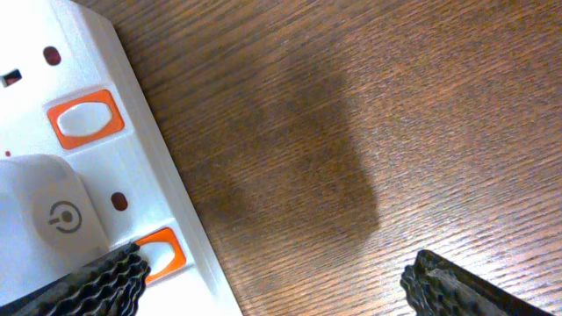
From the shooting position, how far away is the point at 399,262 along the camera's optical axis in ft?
0.383

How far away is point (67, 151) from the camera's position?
0.323 ft

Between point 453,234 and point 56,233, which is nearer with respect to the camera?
point 56,233

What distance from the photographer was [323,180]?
4.60 inches

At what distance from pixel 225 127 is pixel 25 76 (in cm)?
7.1

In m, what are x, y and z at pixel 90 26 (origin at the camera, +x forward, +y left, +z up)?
(0.103, 0.068, 0.047)

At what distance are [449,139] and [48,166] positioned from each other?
13.6 cm

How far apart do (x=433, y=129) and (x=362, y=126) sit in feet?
0.089

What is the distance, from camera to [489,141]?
10.8cm

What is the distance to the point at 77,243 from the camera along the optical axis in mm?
80

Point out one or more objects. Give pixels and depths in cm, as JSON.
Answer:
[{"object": "white adapter", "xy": [44, 211], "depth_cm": 7.5}, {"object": "orange switch", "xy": [162, 251], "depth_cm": 10.3}]

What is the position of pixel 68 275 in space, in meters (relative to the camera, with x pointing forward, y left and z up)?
(0.070, 0.052, -0.029)

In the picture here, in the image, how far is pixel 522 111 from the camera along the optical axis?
4.17 inches

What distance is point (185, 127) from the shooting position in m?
0.120

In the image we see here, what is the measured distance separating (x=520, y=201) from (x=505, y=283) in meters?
0.034

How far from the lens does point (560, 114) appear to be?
0.105 metres
